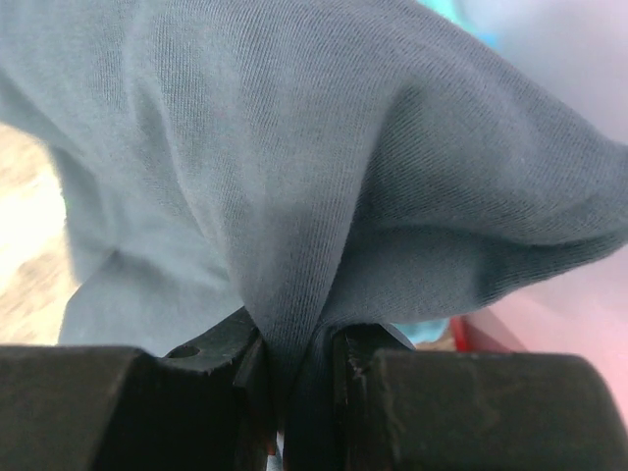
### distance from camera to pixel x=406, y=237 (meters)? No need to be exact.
0.11

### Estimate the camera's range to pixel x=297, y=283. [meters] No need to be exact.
0.09

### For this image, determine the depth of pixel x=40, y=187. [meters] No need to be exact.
0.26

